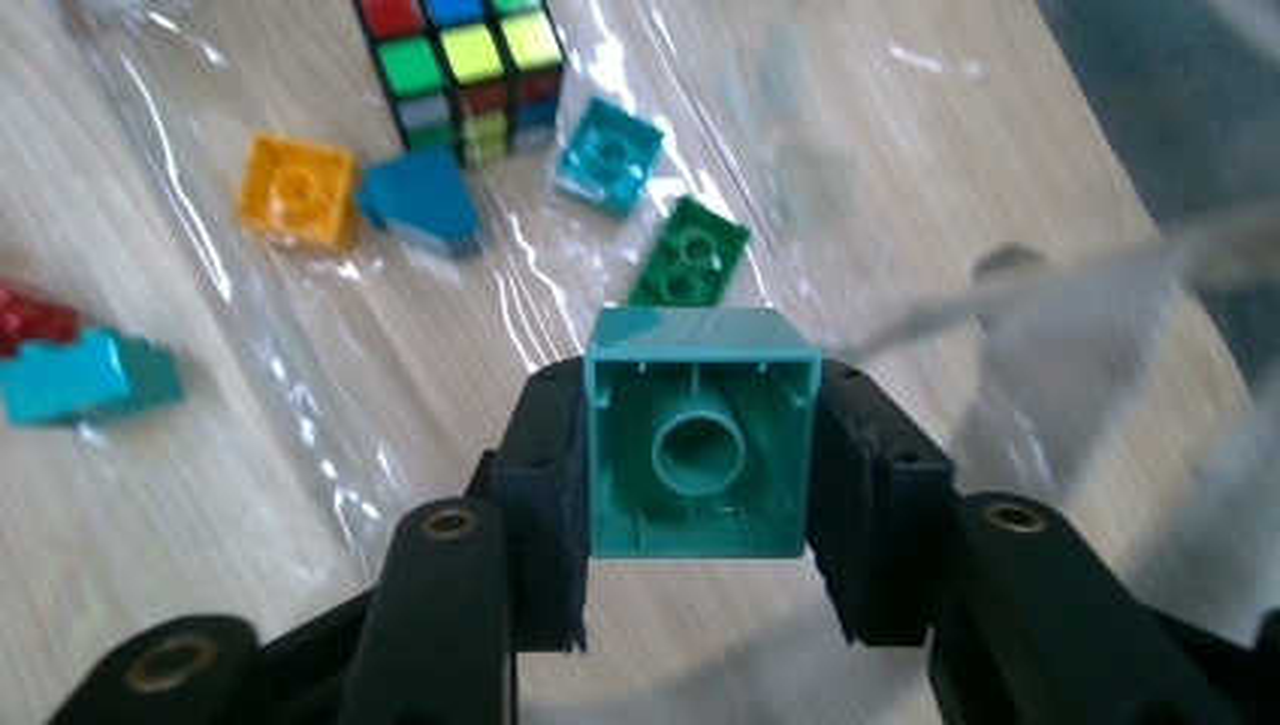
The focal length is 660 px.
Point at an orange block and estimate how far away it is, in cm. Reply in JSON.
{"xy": [294, 203], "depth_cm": 21.6}
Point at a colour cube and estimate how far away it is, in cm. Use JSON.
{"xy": [469, 52], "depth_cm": 19.5}
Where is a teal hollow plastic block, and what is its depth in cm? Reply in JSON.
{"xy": [95, 379], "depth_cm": 19.0}
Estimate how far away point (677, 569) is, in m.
0.25
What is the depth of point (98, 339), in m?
0.19
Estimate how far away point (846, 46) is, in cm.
28.6
